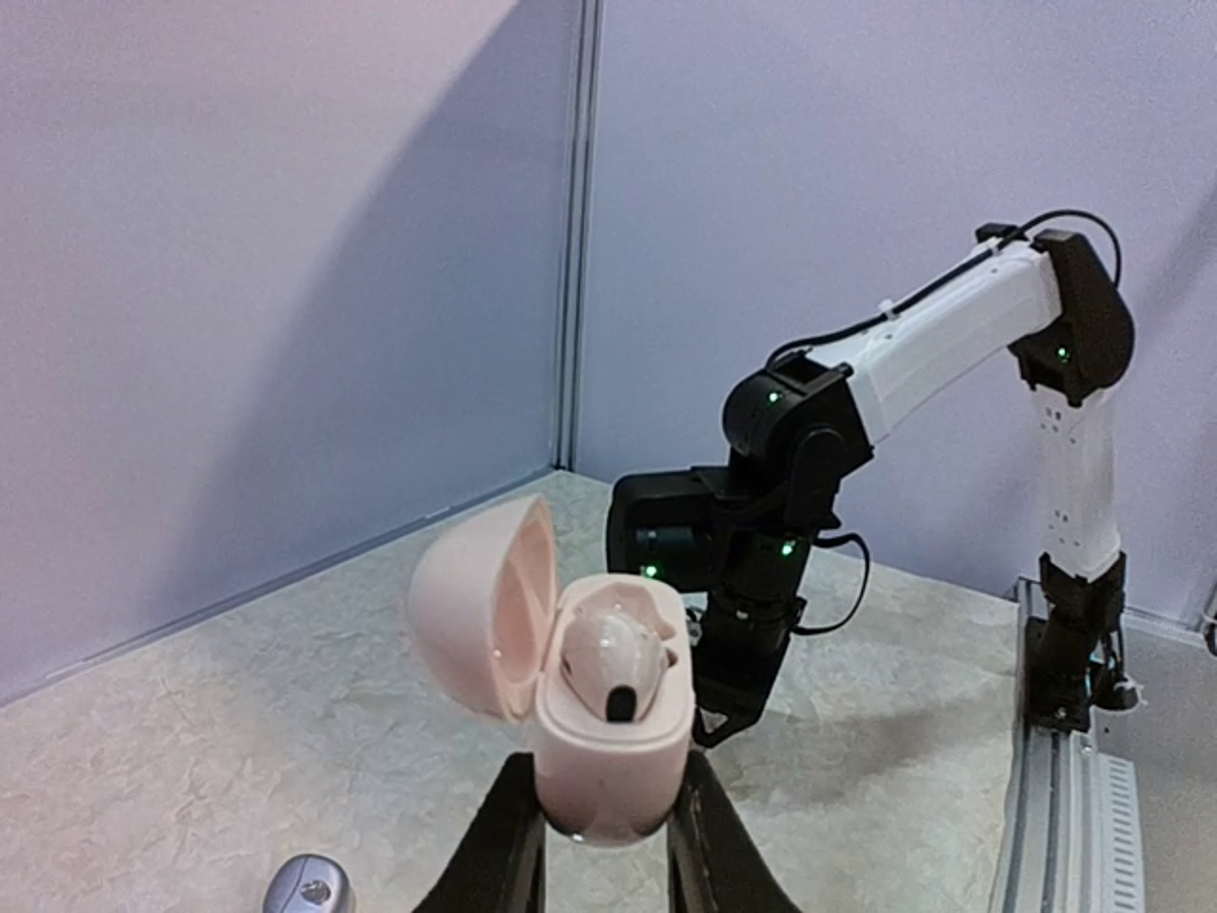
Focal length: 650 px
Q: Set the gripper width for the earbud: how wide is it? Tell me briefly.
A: The earbud: about 1.3 cm.
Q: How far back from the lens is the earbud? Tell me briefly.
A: About 7.7 cm from the camera.
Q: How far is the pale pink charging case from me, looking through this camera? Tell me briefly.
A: It's about 7.3 cm away.
